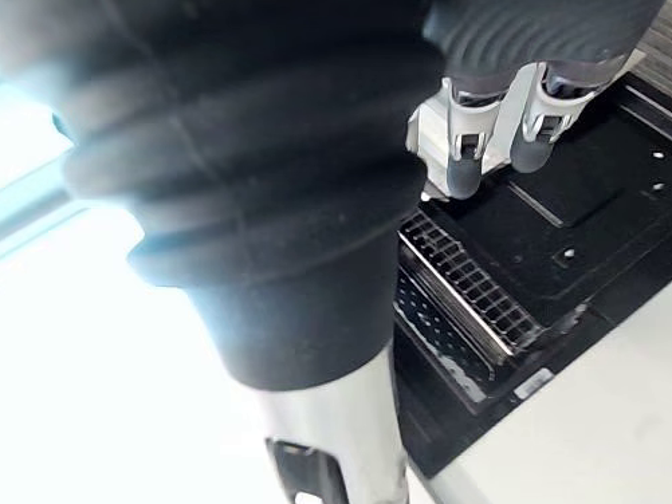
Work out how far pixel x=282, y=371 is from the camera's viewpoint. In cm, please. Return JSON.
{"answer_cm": 6.8}
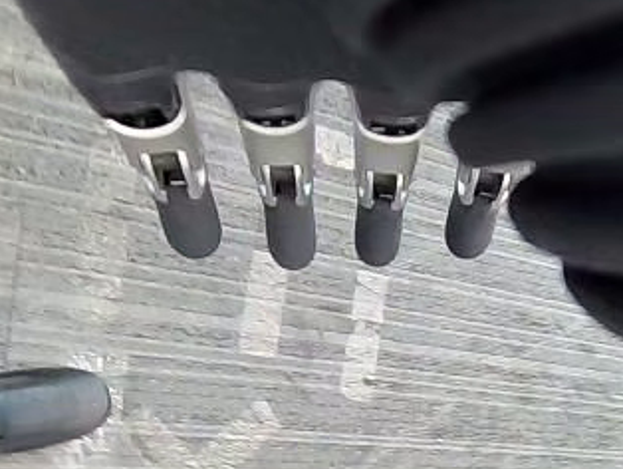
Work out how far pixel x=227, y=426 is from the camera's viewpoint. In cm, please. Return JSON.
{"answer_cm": 60.7}
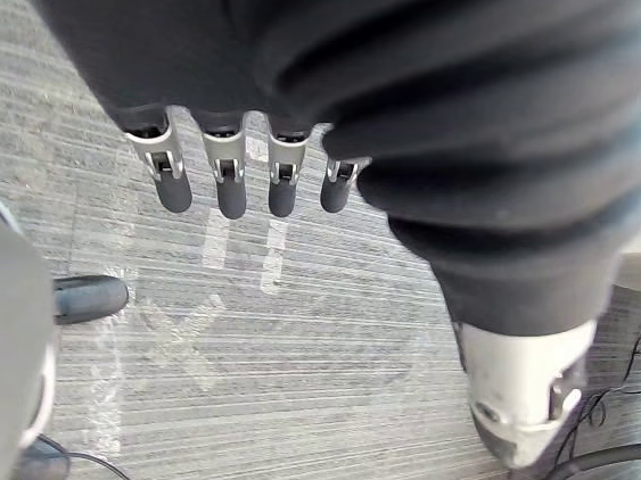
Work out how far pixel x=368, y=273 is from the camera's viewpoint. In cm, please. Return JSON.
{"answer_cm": 77.0}
